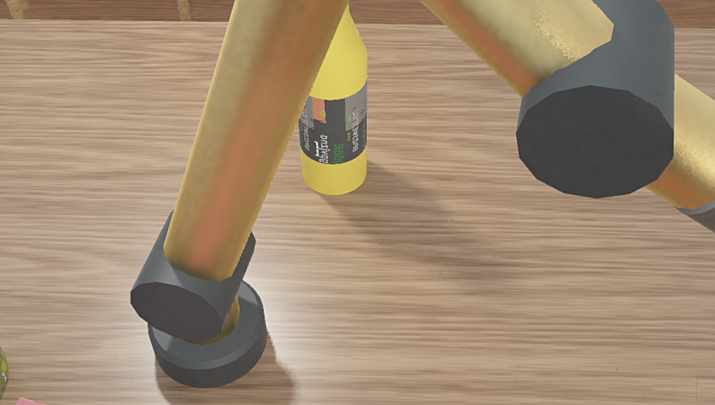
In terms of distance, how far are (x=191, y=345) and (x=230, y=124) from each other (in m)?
0.241

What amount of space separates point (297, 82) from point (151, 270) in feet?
0.698

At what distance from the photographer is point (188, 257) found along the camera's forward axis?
1.876ft

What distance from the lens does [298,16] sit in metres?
0.405

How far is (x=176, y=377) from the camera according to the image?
0.662 m

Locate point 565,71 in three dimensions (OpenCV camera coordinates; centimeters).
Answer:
(8.9, -5.6, 37.5)

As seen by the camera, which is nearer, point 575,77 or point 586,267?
point 575,77

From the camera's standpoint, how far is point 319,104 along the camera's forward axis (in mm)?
717

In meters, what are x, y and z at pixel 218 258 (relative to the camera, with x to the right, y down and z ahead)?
(-0.090, 0.036, 0.570)

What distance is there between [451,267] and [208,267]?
24.3 cm

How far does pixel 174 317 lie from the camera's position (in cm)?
61.0

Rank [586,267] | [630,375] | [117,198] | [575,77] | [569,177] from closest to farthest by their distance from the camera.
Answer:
[575,77]
[569,177]
[630,375]
[586,267]
[117,198]

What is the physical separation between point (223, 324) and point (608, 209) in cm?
37.2

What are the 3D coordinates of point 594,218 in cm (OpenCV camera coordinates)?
(20.9, 1.4, 77.8)

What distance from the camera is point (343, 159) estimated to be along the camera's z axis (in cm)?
76.5

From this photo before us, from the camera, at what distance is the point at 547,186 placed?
31.63 inches

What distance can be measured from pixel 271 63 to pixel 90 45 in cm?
57.6

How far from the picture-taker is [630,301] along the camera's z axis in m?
0.719

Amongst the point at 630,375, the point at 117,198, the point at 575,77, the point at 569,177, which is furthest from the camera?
the point at 117,198

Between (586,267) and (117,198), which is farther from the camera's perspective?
(117,198)

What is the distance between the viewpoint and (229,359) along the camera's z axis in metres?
0.647

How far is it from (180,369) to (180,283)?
98 mm

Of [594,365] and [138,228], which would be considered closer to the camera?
[594,365]
